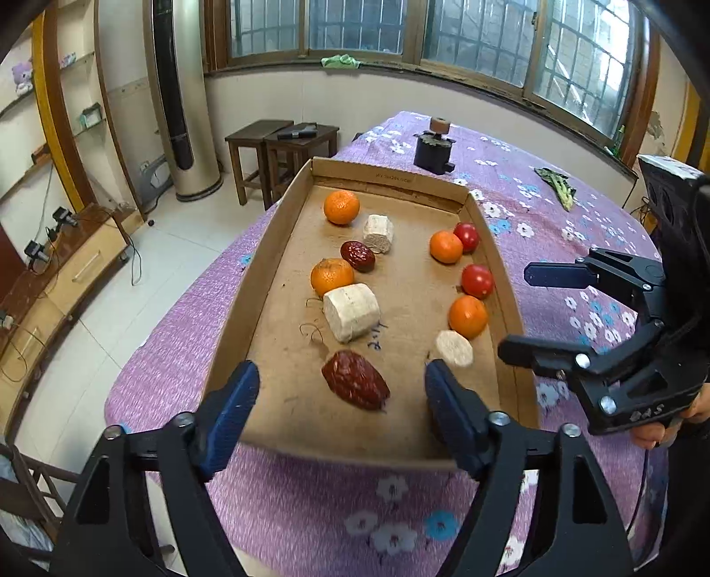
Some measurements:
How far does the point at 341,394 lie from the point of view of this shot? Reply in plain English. By my estimate, the point at 341,394 is 0.16 meters from the camera.
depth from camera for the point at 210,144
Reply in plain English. The distance between the lens and the point at 210,144 is 1.54 meters.
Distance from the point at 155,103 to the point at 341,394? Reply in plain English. The point at 341,394 and the point at 155,103 sit about 1.93 meters from each other.
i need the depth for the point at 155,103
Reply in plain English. The distance from the camera to the point at 155,103 is 1.10 meters.
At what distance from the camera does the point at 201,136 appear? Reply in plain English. The depth of the point at 201,136 is 1.44 meters.
